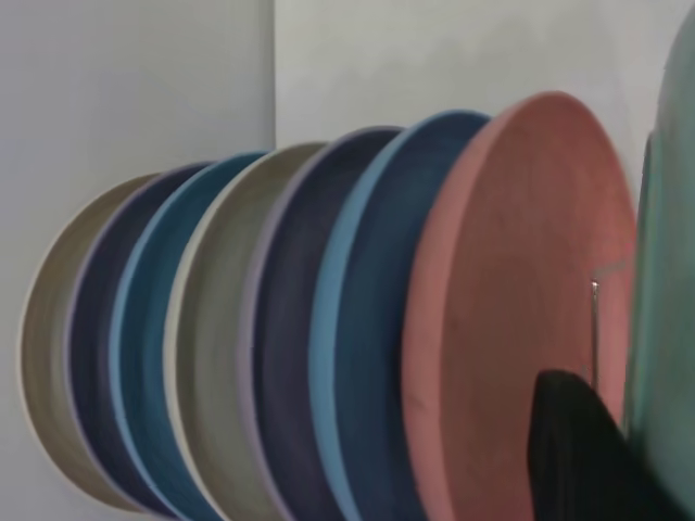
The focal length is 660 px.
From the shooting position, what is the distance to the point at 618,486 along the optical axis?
3.51 inches

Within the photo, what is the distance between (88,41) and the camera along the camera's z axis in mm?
476

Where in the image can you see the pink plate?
(512, 304)

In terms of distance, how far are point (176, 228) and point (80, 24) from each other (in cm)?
27.5

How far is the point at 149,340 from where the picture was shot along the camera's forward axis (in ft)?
0.888

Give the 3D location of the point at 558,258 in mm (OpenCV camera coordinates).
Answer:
(86, -4, 283)

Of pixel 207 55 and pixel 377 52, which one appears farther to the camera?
pixel 207 55

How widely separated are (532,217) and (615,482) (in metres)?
0.184

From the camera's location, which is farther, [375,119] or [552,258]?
[375,119]

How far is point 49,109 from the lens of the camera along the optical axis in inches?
17.81

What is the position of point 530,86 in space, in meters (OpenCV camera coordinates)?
(0.102, -0.106, 0.390)

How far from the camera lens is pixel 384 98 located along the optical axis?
45.1 cm

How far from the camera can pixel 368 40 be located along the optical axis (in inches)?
18.16

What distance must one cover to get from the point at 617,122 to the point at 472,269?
0.608ft

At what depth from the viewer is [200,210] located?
283 millimetres

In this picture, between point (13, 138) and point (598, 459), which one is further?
point (13, 138)

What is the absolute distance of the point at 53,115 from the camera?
0.454m

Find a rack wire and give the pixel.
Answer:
(593, 327)

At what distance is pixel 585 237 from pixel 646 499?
0.739 feet
